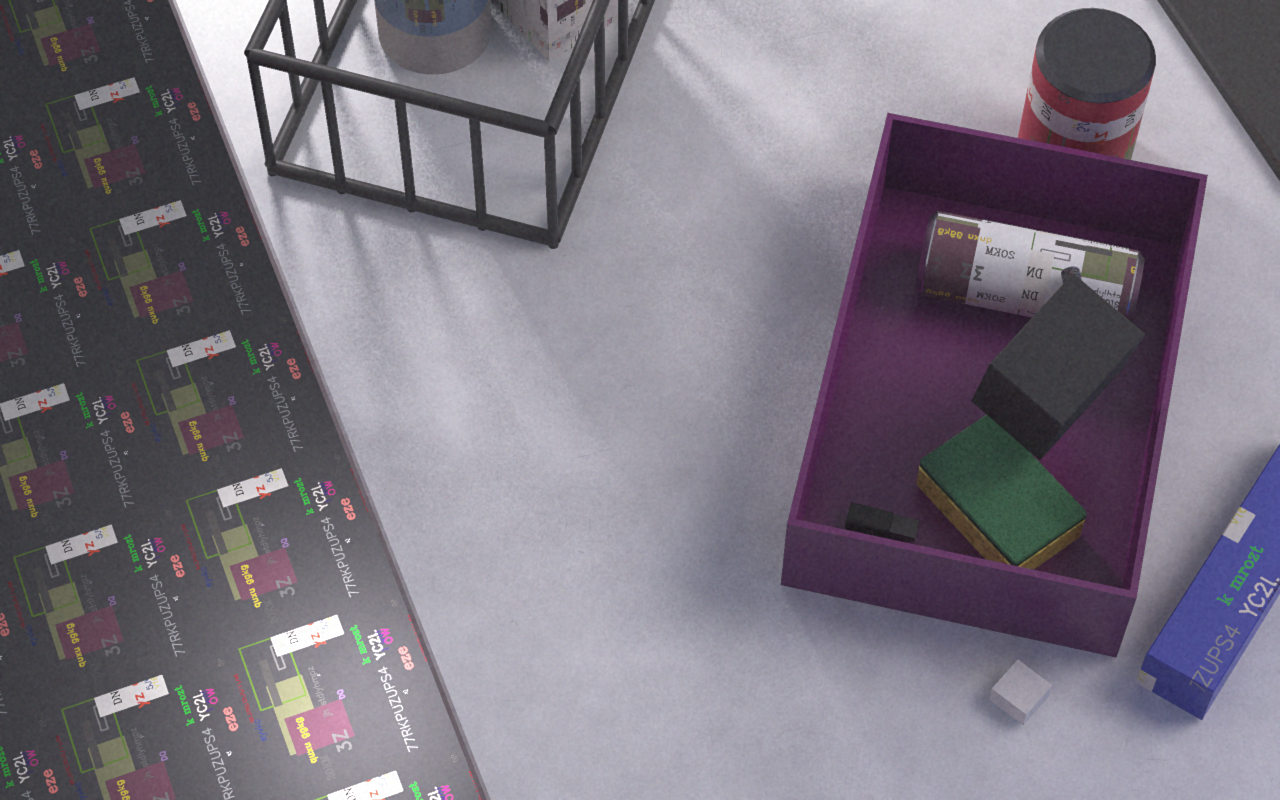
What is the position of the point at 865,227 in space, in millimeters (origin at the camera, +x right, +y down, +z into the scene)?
(137, -104, 1703)

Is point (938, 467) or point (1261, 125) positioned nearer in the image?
point (938, 467)

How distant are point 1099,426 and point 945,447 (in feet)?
0.353

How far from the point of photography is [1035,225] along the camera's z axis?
179.2cm

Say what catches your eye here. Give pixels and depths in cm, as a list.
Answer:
- can (1019, 266): 171.6 cm
- sponge (1000, 496): 165.6 cm

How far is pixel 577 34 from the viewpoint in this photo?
1860mm

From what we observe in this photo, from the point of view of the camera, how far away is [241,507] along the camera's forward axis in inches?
104.37

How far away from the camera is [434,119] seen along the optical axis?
72.33 inches

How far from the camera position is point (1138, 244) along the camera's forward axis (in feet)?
5.856

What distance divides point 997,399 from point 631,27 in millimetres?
405

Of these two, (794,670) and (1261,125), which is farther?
(1261,125)

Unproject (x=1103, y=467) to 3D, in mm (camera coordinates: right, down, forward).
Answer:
(280, 41, 1700)

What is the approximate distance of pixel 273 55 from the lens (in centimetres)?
170.5

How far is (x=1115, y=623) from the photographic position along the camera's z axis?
160.3cm

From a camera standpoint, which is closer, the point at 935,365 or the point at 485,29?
the point at 935,365

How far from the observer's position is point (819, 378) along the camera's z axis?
173.5cm

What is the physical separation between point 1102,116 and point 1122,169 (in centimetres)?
3.5

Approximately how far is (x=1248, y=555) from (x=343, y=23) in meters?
0.688
